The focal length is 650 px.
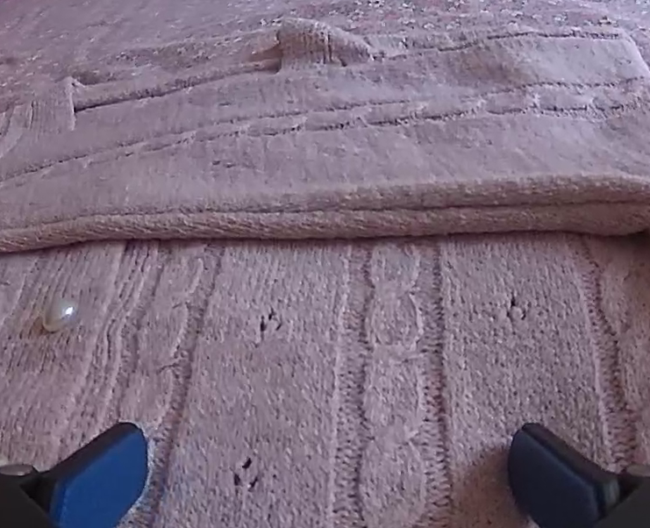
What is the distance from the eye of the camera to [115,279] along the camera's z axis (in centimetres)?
22.4

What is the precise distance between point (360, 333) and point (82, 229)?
125mm

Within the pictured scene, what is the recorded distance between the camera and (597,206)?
0.622 ft

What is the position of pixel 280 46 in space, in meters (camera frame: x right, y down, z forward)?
(-0.026, -0.128, 0.369)

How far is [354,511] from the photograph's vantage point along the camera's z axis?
14.1 centimetres

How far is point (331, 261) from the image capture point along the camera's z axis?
213 mm

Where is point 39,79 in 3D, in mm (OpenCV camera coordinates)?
(-239, -155, 496)

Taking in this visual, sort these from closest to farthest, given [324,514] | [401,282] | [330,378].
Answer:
[324,514] → [330,378] → [401,282]

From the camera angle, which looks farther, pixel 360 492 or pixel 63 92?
pixel 63 92

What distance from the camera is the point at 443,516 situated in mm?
136

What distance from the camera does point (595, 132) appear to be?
0.760 ft

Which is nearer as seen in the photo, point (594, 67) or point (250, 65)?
point (594, 67)

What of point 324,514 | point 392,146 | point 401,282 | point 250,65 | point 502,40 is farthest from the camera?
point 250,65

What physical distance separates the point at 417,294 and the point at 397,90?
0.134 metres

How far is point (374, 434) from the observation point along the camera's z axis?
15.7 cm

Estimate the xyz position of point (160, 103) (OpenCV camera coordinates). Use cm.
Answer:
(-9.3, -9.1, 35.6)

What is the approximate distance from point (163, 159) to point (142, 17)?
0.385 metres

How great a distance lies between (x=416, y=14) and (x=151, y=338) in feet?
1.052

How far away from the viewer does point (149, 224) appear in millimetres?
236

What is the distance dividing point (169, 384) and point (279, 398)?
0.111 ft

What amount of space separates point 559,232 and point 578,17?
25.3 cm

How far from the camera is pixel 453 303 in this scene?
0.616ft

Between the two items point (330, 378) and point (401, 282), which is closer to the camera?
point (330, 378)
